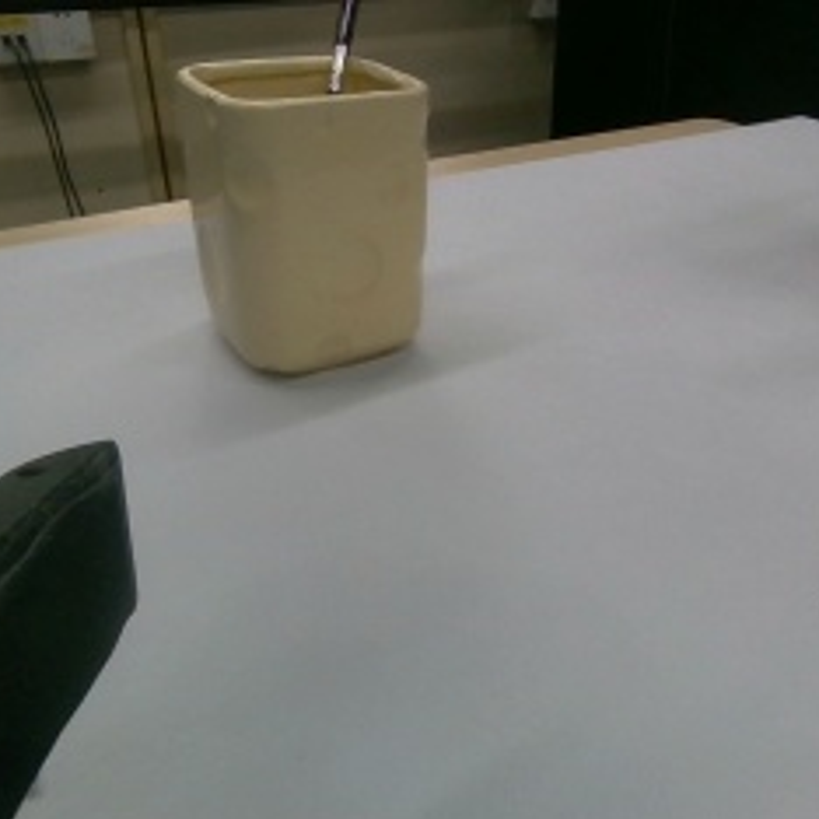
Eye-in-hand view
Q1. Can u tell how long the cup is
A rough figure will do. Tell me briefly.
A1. Judging from the image, the cup is about 0.14 metres long.

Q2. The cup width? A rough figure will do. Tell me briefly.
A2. The cup measures 0.09 metres across.

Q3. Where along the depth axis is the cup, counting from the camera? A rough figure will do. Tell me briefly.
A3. From the viewpoint of this photo, the cup is 0.27 metres away.

